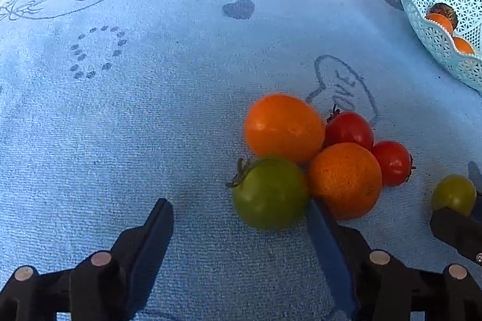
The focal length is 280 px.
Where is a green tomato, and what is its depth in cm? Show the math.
Position in the image: (270, 188)
Endpoints: (233, 198), (308, 189)
Size in the image = √((308 − 233)² + (198 − 189)²) = 76 px
Actual size ≈ 3.3 cm
Depth = focal length × actual size ÷ size in the image = 280 × 3.3 ÷ 76 = 12.2 cm
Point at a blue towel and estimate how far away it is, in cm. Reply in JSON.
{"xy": [104, 91], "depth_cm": 17.4}
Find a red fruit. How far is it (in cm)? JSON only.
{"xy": [394, 159], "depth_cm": 13.9}
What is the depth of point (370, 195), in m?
0.119
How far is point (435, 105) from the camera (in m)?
0.197
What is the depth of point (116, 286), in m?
0.064
